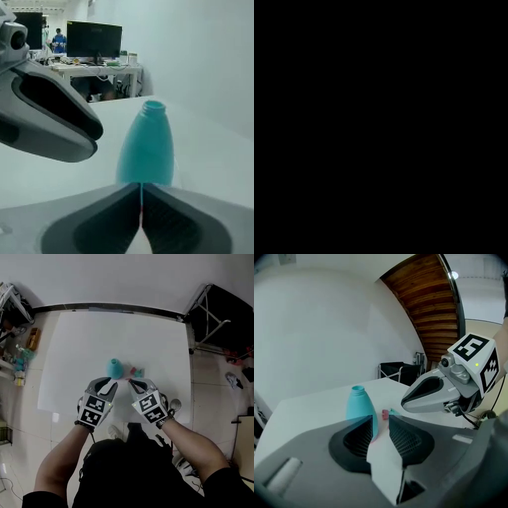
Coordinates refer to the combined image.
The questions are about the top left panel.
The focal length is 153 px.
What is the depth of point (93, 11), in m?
2.57
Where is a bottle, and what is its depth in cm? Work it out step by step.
Position in the image: (146, 145)
Endpoints: (124, 142), (173, 145)
Span in the image = √((173 - 124)² + (145 - 142)²) = 49 px
True span ≈ 5.4 cm
Depth = focal length × true span / span in the image = 153 × 5.4 / 49 = 16.9 cm
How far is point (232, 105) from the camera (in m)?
1.09
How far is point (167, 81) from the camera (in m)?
1.62
